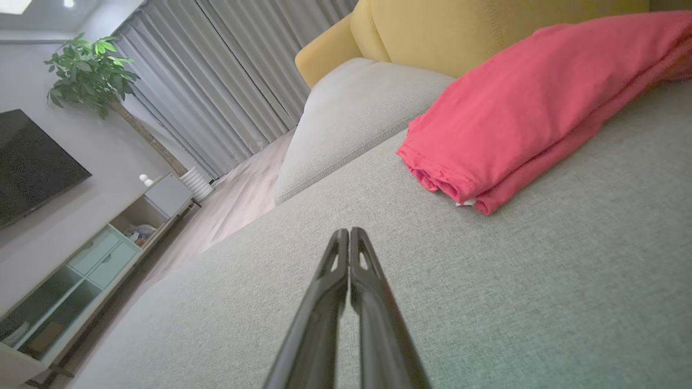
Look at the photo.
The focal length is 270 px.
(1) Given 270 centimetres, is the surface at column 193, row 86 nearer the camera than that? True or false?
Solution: False
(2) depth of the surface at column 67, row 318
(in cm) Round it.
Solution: 162 centimetres
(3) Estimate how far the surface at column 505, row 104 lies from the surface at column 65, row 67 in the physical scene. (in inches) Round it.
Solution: 152 inches
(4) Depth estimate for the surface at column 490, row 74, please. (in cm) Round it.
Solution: 25 centimetres
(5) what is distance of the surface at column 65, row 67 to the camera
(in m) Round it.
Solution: 2.42 metres
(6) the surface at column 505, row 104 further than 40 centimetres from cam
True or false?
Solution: False
